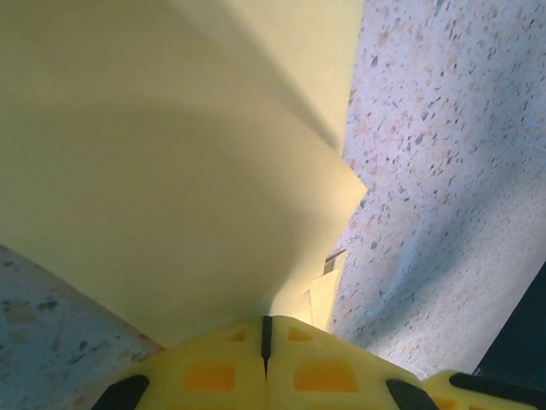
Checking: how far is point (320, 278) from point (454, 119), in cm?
Close to 6.5 centimeters.
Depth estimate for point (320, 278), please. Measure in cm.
It's 10.6 centimeters away.
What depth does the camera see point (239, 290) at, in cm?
Roughly 8.3 centimeters.
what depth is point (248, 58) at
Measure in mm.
I'd say 57 millimeters.
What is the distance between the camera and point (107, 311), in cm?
6.1 centimeters, roughly.
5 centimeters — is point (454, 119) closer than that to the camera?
no
